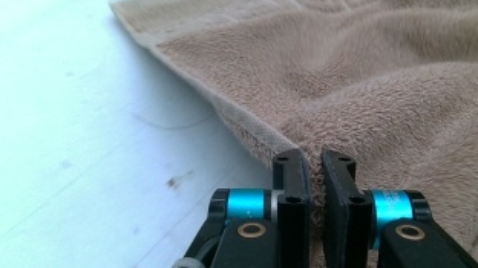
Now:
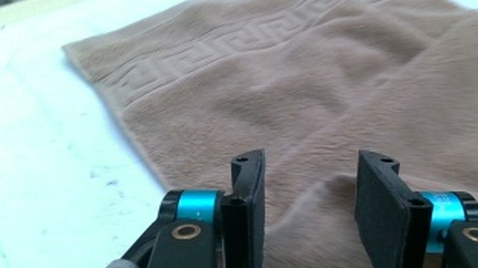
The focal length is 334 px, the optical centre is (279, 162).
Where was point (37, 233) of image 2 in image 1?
out of view
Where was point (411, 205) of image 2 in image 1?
on the gripper
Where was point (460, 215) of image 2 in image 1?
on the gripper
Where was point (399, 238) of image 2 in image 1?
on the gripper
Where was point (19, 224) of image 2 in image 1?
out of view
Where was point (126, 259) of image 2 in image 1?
on the gripper
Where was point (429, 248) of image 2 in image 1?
on the gripper
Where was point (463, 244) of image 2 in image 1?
on the gripper
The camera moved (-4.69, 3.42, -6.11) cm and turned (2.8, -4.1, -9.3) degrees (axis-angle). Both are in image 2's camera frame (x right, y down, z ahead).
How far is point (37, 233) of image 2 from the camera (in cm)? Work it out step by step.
Match in image 1: out of view, so can't triangulate
Estimated depth ≈ 17.4 cm
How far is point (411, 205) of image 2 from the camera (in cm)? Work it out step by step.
Match in image 1: it moves with the camera, so can't triangulate
Estimated depth ≈ 7.7 cm
